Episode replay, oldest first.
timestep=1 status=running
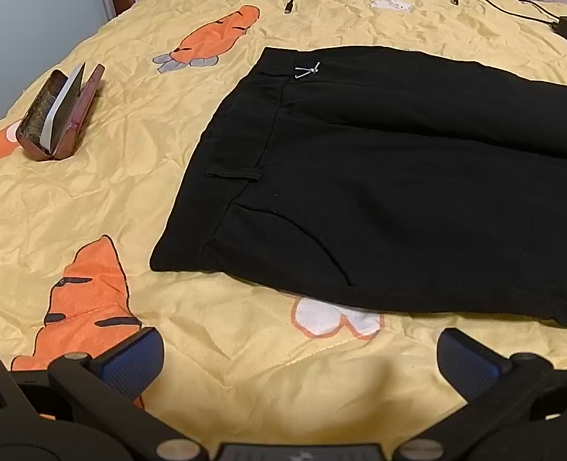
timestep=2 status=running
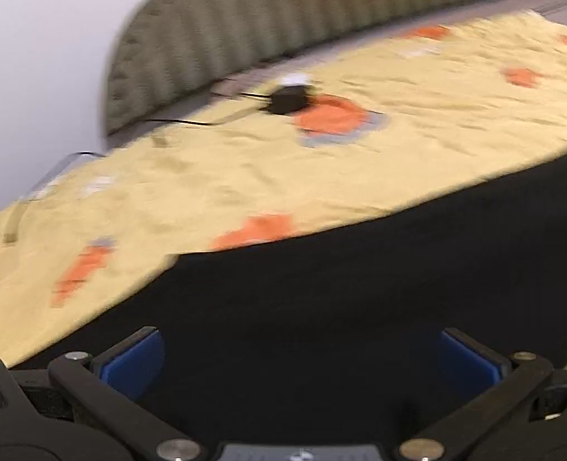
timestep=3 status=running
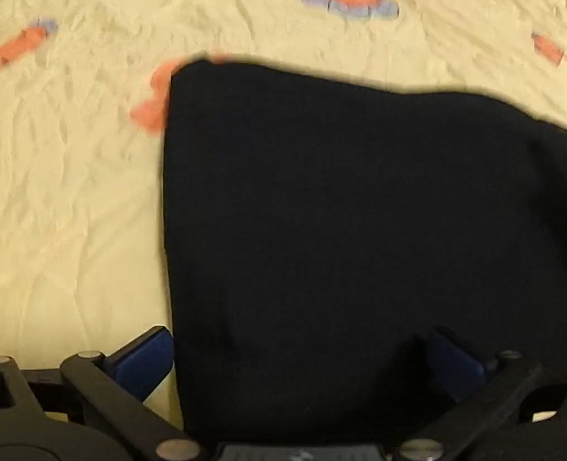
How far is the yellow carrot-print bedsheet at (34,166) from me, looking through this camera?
215 mm.
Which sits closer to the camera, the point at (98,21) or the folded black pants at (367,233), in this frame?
The folded black pants at (367,233).
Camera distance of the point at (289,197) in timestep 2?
374 mm.
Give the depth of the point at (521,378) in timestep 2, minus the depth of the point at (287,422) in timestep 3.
-67 mm.
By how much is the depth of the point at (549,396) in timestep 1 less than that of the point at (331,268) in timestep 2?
182 mm.
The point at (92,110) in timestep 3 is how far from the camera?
246 mm.
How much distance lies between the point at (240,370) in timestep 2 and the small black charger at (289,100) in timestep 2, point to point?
447 mm.
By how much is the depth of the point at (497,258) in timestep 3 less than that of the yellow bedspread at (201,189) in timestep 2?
241 mm.
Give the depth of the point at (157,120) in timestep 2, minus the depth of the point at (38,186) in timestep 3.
857 mm.
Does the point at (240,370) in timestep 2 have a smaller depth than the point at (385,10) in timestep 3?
Yes.
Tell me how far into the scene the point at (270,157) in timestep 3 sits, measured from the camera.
223 mm.
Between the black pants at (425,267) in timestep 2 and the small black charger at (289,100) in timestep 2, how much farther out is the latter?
349 mm.
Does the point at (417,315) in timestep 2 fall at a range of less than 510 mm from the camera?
Yes.
